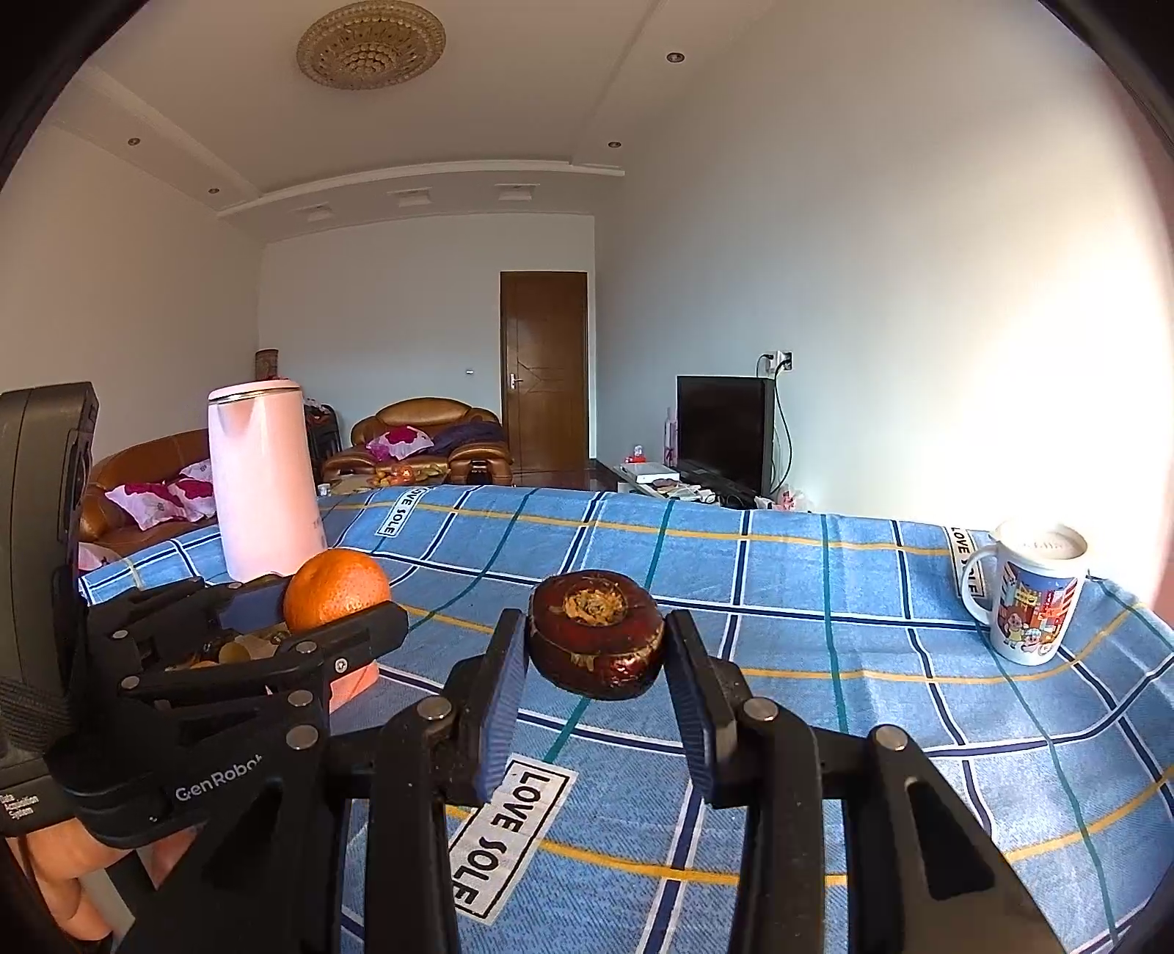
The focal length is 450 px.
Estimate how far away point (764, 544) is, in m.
0.384
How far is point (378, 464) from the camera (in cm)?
315.5
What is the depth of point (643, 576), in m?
0.387
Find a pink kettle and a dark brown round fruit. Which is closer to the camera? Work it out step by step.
Pink kettle: at (263, 475), depth ≈ 38.0 cm
Dark brown round fruit: at (596, 630), depth ≈ 10.8 cm
Depths: 10.8 < 38.0
Closer to the camera: dark brown round fruit
